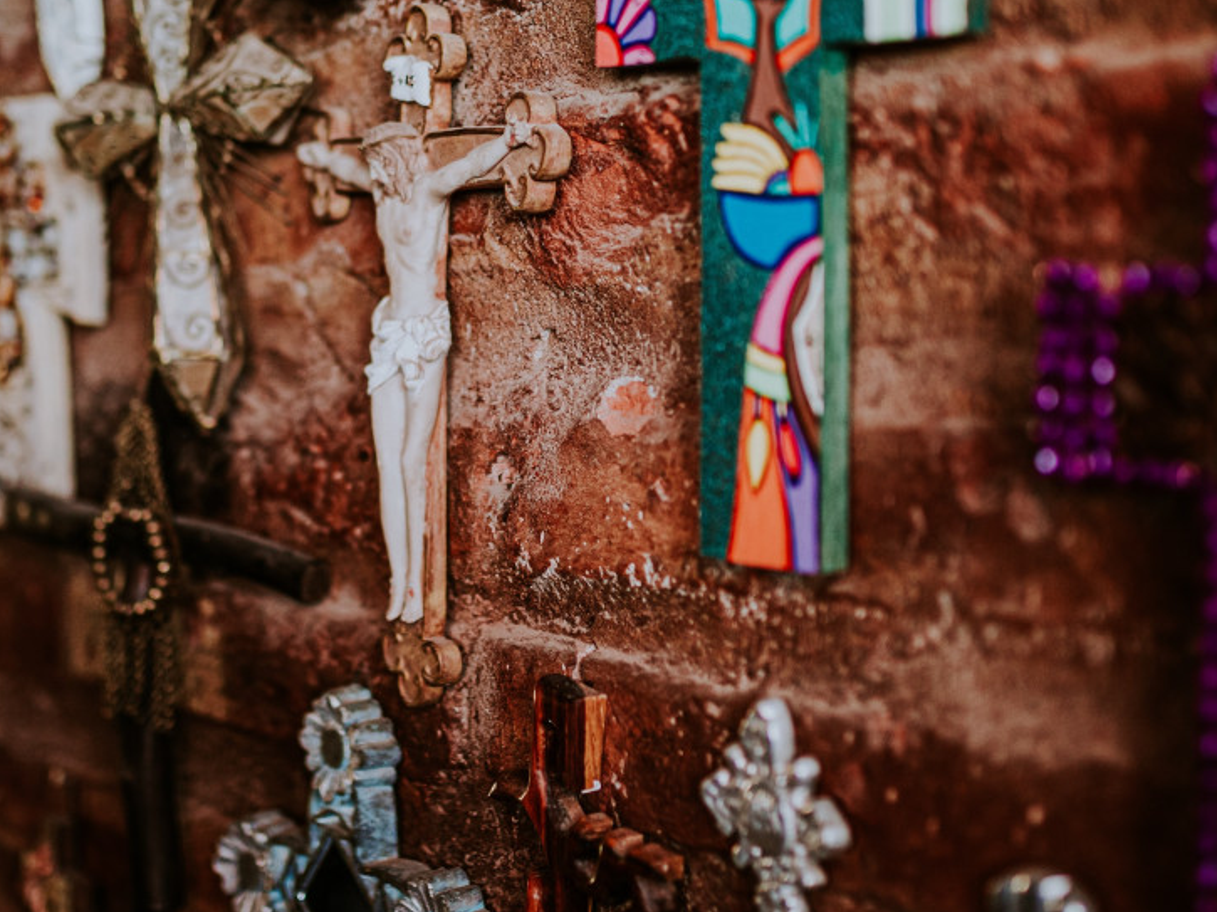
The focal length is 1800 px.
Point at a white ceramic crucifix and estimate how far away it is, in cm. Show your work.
Position in the image: (422, 301)
Edge pixels: (407, 699), (442, 9)
Size in pixels = sqrt((442 - 407)^2 + (699 - 9)^2) = 691 px
Actual size: about 24.1 cm
Distance from the camera = focal length * actual size / size in pixels = 1800 * 24.1 / 691 = 62.8 cm
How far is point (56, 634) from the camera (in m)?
0.83
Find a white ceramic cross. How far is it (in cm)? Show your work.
Position in the image: (24, 281)
Edge pixels: (19, 99), (34, 487)
Size in pixels = sqrt((34 - 19)^2 + (487 - 99)^2) = 388 px
Actual size: about 17.1 cm
Distance from the camera = focal length * actual size / size in pixels = 1800 * 17.1 / 388 = 79.3 cm
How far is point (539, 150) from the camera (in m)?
0.59
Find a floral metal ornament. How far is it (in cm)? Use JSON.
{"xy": [187, 165], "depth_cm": 70.5}
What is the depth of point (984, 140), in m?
0.51
